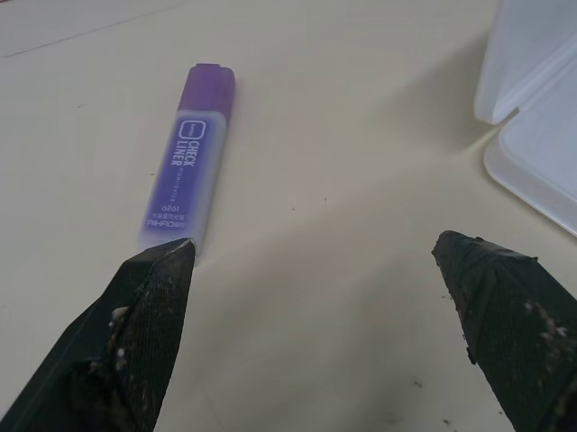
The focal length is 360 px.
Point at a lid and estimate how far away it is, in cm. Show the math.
Location: (209, 87)
Edges: (185, 84), (234, 96)
Apparent span = sqrt((234 - 185)^2 + (96 - 84)^2) = 50 px
Physical span ≈ 2.7 cm
Depth = focal length * physical span / apparent span = 360 * 2.7 / 50 = 19.4 cm
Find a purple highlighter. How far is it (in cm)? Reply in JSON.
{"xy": [178, 206], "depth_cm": 15.0}
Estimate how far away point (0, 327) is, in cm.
13.8
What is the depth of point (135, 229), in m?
0.161
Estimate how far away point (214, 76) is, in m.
0.190
